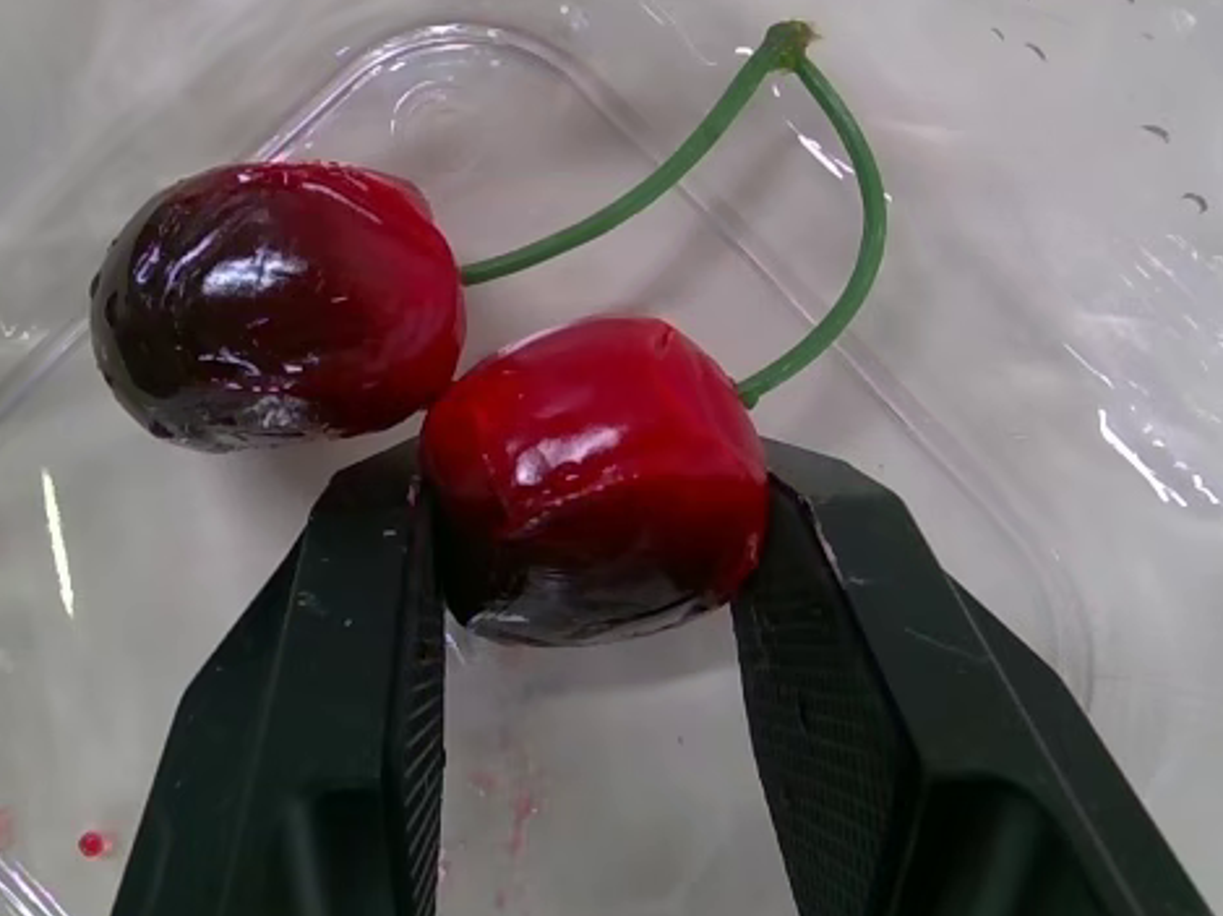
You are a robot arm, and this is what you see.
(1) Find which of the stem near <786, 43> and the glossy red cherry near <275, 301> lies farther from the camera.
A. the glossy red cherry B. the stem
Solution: B
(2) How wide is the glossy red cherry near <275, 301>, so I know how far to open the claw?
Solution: 32 mm.
